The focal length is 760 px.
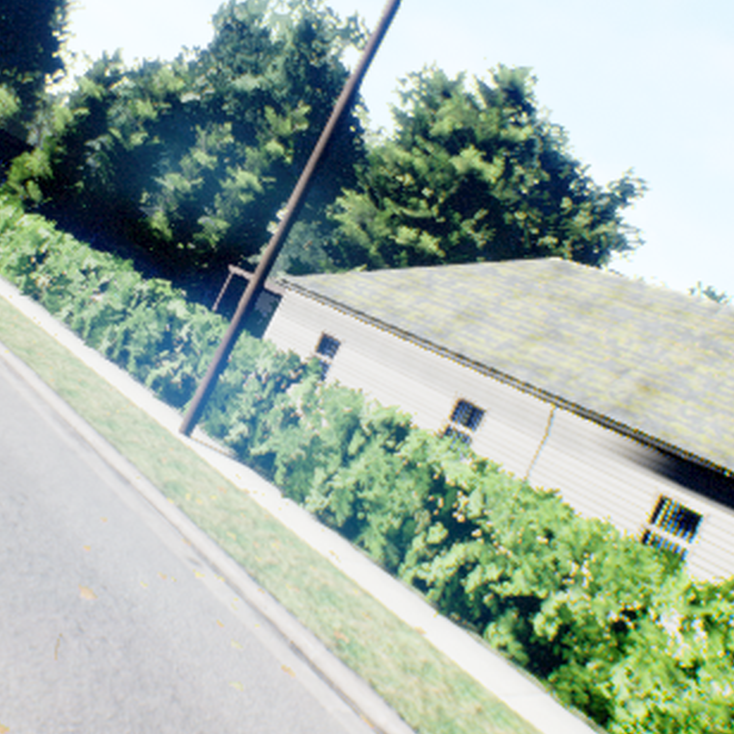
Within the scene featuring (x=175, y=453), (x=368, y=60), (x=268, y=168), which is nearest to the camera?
(x=175, y=453)

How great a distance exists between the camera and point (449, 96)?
54.8 m

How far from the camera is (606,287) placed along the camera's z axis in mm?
24056

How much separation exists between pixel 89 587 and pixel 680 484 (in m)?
14.6

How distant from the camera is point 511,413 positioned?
1982cm

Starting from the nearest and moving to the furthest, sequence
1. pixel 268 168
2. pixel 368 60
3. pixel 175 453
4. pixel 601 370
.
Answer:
pixel 175 453 → pixel 368 60 → pixel 601 370 → pixel 268 168

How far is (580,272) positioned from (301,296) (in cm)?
850

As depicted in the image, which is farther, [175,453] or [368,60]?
[368,60]

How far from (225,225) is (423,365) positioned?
1348 inches

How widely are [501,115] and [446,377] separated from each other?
36.6 metres

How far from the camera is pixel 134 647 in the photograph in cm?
496

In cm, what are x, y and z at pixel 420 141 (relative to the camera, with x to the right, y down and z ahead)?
(354, -1580, 5311)

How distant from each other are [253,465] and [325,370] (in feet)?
39.6

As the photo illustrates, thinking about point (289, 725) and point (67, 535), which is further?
point (67, 535)

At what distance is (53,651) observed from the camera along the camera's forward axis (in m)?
4.36

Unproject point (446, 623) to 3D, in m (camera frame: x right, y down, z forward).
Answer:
(0.76, 2.72, 9.15)

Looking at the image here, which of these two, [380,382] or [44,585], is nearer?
[44,585]

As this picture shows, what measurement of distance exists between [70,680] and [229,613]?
2.20 meters

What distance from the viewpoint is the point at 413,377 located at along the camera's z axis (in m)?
21.5

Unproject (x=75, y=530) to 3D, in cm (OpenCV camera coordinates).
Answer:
(-240, 133, 612)

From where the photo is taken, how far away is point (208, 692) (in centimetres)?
499

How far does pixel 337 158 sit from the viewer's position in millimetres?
68845

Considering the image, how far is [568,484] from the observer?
1872 centimetres
